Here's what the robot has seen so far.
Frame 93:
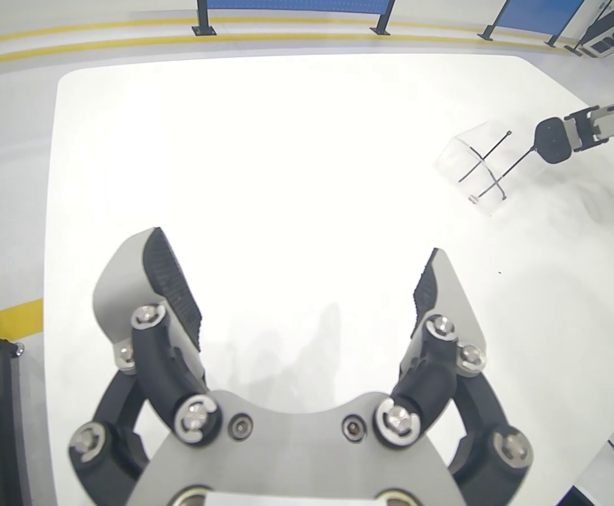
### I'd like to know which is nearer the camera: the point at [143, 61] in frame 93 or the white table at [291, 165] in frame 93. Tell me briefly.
The white table at [291, 165] in frame 93 is the nearer one.

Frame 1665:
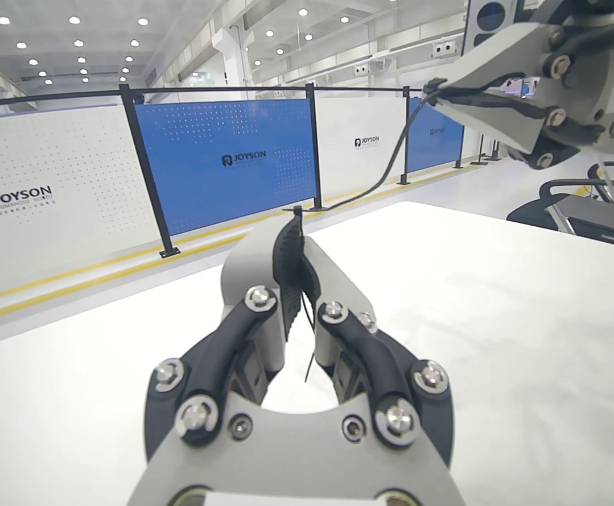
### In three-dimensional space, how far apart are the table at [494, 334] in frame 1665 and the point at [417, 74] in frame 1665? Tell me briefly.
I get 6.320 m.

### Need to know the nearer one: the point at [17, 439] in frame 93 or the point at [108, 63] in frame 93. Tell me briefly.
The nearer one is the point at [17, 439] in frame 93.

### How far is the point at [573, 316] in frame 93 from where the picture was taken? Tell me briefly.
Approximately 0.259 m.

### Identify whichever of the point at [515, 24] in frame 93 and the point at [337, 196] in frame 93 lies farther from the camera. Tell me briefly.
The point at [515, 24] in frame 93, I'd say.

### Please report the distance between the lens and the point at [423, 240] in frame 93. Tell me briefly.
Estimated at 0.270 m.

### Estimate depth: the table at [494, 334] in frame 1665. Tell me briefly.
Close to 0.314 m.

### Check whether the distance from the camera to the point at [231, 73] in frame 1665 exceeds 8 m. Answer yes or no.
no

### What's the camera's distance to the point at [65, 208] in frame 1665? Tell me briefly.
1.538 m.

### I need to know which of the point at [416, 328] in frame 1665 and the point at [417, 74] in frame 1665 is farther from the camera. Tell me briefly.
The point at [417, 74] in frame 1665 is more distant.

